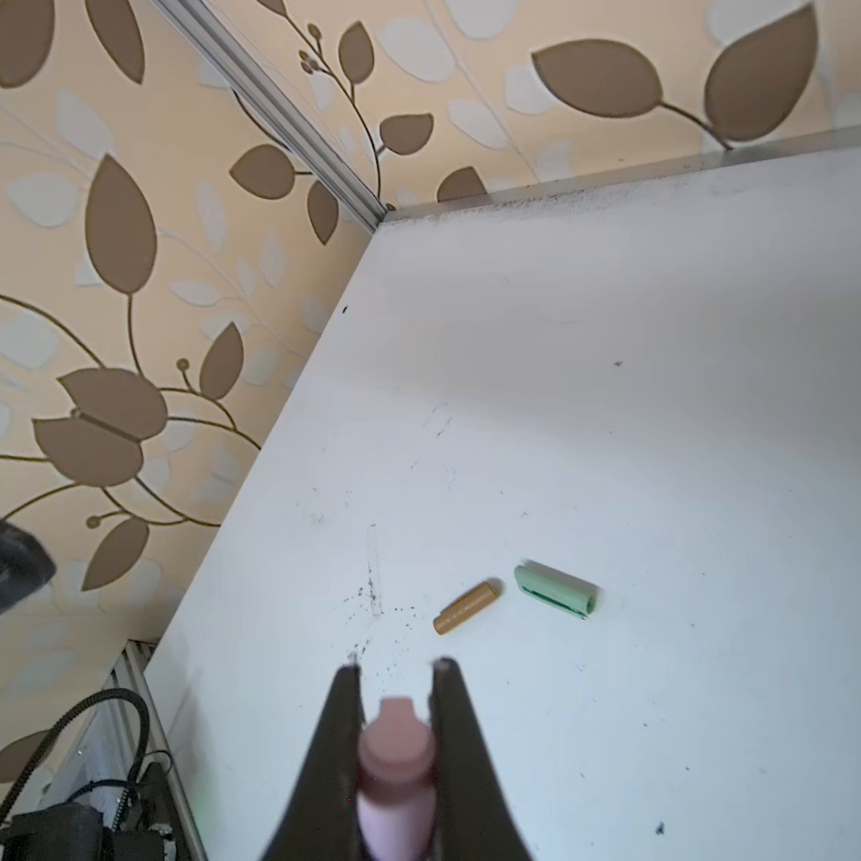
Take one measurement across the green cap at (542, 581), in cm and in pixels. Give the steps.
Physical size ≈ 5.7 cm
Edges: (514, 570), (594, 604)
Apparent size = √((594 − 514)² + (604 − 570)²) = 87 px
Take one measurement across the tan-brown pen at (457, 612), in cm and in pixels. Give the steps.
Physical size ≈ 5.7 cm
Edges: (434, 628), (494, 587)
Apparent size = √((494 − 434)² + (628 − 587)²) = 73 px
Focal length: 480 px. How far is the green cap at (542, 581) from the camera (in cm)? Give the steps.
Depth = focal length × physical size / apparent size = 480 × 5.7 / 87 = 31.4 cm
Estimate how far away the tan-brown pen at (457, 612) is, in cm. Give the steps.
Depth = focal length × physical size / apparent size = 480 × 5.7 / 73 = 37.5 cm
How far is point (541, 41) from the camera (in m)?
0.42
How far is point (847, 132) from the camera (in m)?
0.36
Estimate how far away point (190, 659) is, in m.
0.60
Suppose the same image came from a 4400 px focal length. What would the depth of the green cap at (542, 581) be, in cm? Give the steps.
Depth = focal length × physical size / apparent size = 4400 × 5.7 / 87 = 288.3 cm
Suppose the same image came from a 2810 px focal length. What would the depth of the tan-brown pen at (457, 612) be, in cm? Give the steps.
Depth = focal length × physical size / apparent size = 2810 × 5.7 / 73 = 219.4 cm
